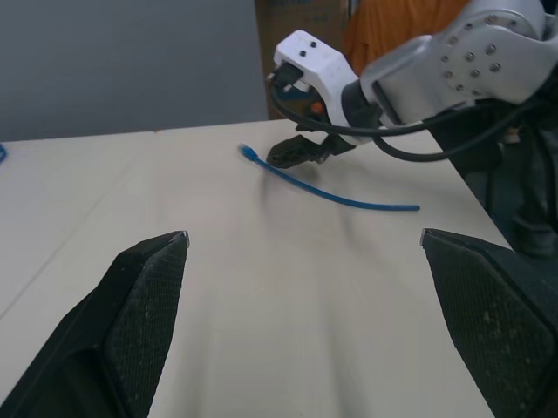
> How much distance separates the camera from pixel column 276, row 255?
approximately 298 millimetres
> Of the two, pixel column 538, row 395 and pixel column 41, row 284, which one is farther back?
pixel column 41, row 284
> Camera distance of pixel column 356, row 115?
approximately 292 millimetres
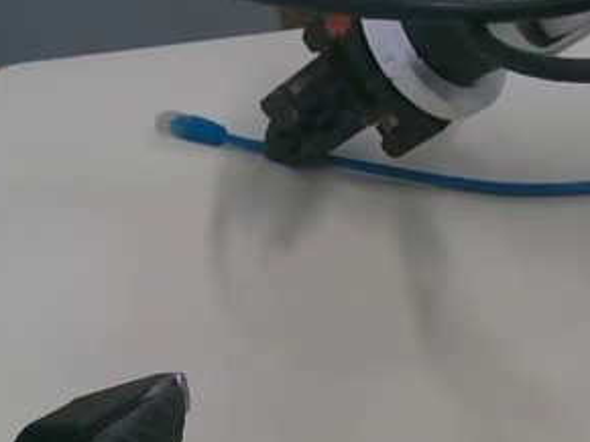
> How much distance separates the camera from pixel column 385, row 196?
approximately 357 millimetres
> Of the two, pixel column 178, row 243 and pixel column 359, row 353, which one is farther back?
pixel column 178, row 243
> Camera distance of pixel column 517, row 214?
approximately 332 millimetres
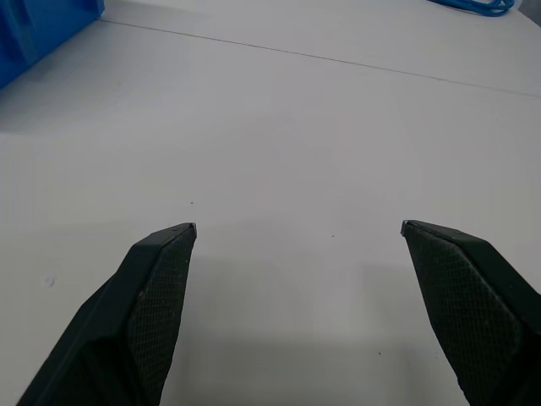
> How much distance separates the camera from pixel column 303, row 59?
approximately 259 millimetres
> Of the two, pixel column 172, row 272 and pixel column 339, row 243, which one is farther back?
pixel column 339, row 243
> Camera distance of pixel column 144, row 313?
approximately 64 millimetres
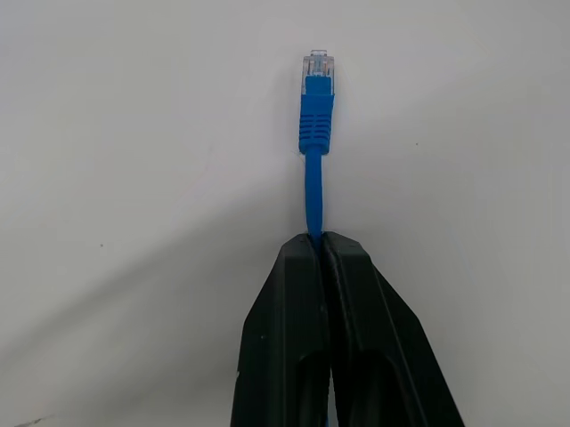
> How much distance separates the camera from pixel column 96, row 266?
approximately 103 millimetres
> Camera distance of pixel column 265, row 110?
approximately 111 millimetres
